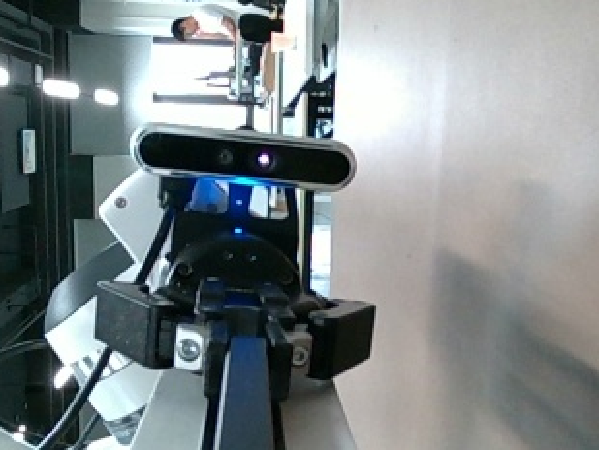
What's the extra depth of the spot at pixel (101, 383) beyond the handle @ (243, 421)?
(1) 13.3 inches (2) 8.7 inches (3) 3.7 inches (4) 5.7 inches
1
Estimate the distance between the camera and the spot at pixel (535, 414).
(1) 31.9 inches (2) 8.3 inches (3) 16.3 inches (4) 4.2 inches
3
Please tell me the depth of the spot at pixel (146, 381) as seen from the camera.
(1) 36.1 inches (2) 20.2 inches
2
